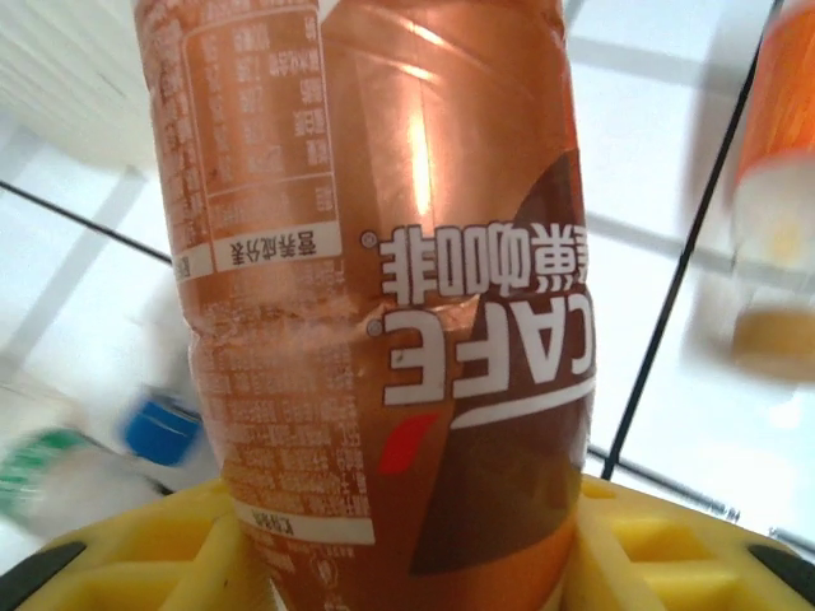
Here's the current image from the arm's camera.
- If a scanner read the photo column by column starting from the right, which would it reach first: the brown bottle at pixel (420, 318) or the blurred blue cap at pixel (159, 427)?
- the brown bottle
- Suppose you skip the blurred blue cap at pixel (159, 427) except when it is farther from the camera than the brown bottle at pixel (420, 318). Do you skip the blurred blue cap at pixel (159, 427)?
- no
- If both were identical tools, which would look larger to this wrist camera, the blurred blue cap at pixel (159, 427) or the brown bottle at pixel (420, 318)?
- the brown bottle
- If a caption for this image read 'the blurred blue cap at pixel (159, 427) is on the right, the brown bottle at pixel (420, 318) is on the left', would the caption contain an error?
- yes
